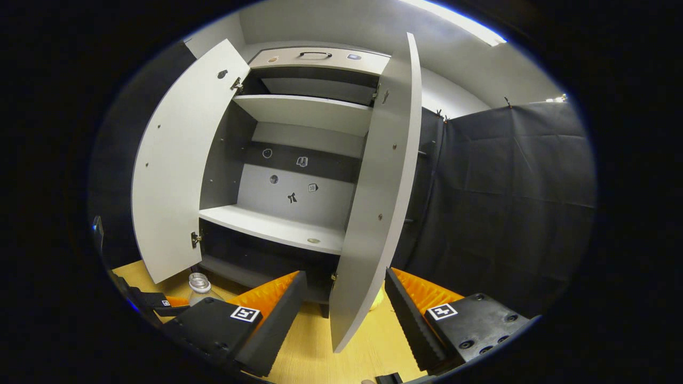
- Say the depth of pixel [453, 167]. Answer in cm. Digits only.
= 92.9
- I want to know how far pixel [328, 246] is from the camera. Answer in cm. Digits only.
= 44.7
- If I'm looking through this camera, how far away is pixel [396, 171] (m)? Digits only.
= 0.196
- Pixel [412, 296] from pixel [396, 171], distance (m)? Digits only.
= 0.155
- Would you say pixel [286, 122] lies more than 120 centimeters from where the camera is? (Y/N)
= N.
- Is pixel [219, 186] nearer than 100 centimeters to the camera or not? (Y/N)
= Y.
